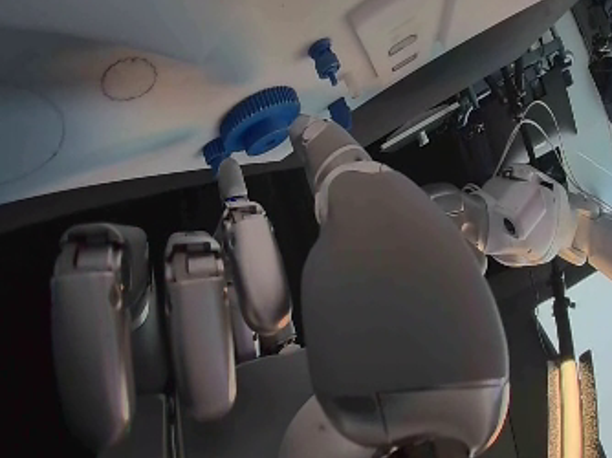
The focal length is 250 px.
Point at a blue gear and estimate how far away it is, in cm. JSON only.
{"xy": [257, 125], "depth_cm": 16.4}
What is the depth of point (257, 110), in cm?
15.0
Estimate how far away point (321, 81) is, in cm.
17.9
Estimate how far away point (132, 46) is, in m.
0.068
